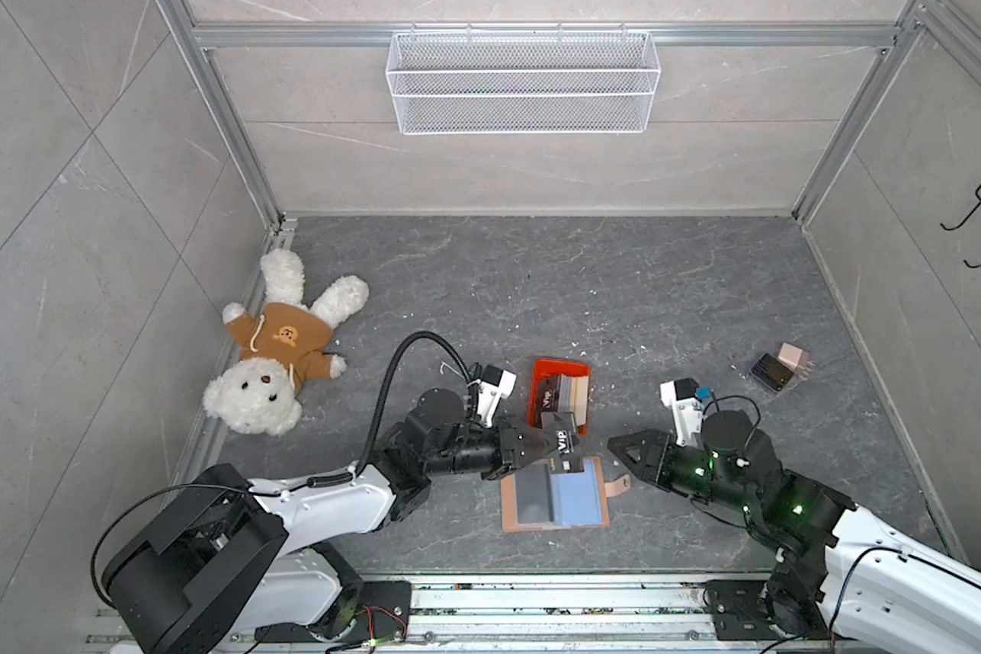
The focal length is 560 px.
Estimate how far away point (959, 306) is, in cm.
86.1
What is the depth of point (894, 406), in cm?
99.9
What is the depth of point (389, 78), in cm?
86.7
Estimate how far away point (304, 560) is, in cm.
61.6
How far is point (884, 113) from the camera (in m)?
1.03
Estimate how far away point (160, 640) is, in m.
0.41
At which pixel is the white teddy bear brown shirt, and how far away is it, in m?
(286, 341), 0.932 m
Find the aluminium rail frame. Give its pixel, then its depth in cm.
(490, 633), 74.2 cm
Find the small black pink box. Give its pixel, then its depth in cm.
(776, 370), 96.7 cm
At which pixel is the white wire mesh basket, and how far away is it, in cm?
(438, 89), 90.3 cm
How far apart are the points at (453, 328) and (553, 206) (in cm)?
38.3
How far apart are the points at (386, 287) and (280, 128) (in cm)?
37.5
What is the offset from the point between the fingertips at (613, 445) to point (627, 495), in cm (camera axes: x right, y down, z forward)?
3.3, 9.5, 5.9
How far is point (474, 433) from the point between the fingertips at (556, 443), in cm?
12.6
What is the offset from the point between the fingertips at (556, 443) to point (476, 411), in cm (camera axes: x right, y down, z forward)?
-10.9, -5.5, -3.6
